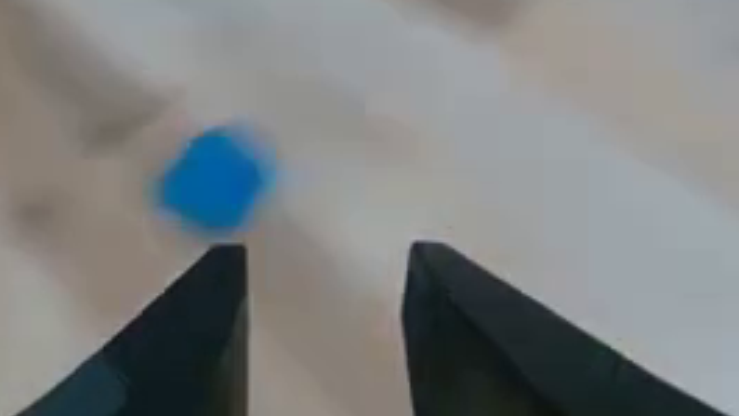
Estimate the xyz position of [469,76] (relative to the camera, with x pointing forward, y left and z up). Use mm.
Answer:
(333, -35, 48)

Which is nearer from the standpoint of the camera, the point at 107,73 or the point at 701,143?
the point at 701,143

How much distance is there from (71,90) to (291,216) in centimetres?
13.0

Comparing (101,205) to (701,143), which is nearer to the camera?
(701,143)

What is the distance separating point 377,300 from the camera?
0.982 ft

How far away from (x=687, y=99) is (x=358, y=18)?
0.412 feet

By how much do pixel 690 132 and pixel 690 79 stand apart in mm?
20

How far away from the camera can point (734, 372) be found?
0.866ft

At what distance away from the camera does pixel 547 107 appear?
1.044ft

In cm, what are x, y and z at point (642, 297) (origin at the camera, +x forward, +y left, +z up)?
(27.9, -7.8, -2.5)

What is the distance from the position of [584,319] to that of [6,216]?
225 mm

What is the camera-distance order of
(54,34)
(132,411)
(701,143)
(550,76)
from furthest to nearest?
1. (54,34)
2. (550,76)
3. (701,143)
4. (132,411)

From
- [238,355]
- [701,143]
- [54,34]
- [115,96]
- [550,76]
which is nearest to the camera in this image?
[238,355]

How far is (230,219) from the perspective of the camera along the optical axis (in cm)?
32.6

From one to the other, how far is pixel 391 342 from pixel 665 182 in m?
0.098

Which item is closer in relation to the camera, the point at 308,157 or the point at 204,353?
the point at 204,353

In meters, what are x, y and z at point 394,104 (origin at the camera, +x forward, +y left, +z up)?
(0.335, -0.008, 0.038)

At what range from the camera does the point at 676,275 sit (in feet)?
0.920

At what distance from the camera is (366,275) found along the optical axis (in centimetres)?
30.5

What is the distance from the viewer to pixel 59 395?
0.222ft

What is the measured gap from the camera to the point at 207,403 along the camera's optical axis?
2.75 inches

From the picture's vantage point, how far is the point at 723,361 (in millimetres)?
266

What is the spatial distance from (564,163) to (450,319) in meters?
0.227
